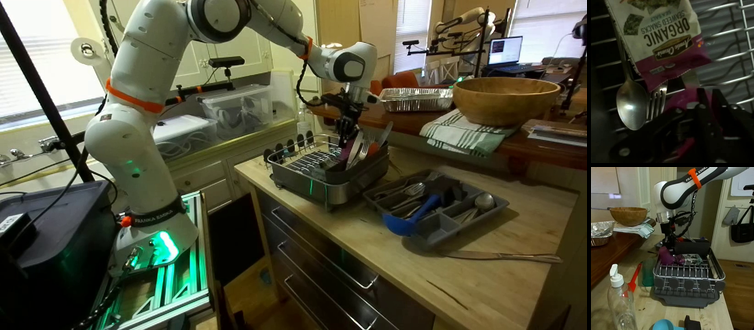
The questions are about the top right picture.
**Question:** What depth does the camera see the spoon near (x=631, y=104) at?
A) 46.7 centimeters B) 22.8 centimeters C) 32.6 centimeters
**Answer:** B

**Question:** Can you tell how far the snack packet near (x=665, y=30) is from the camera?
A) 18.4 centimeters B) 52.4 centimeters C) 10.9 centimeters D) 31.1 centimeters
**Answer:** A

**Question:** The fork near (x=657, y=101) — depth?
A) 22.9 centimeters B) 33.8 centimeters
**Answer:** A

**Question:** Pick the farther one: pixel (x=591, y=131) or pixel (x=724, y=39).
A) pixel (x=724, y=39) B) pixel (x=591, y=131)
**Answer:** A

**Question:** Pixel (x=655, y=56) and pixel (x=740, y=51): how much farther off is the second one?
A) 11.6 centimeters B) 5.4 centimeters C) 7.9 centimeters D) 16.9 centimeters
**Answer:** C

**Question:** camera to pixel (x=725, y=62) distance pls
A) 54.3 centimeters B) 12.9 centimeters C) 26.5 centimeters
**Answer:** C

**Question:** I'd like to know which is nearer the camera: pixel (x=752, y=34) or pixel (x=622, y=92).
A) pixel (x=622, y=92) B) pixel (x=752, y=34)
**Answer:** A

